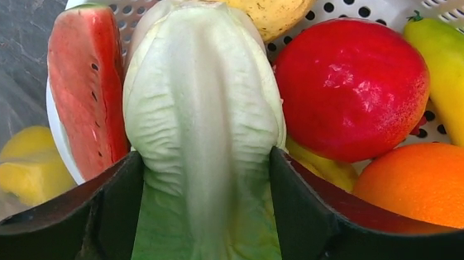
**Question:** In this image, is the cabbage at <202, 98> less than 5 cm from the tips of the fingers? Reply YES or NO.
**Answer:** YES.

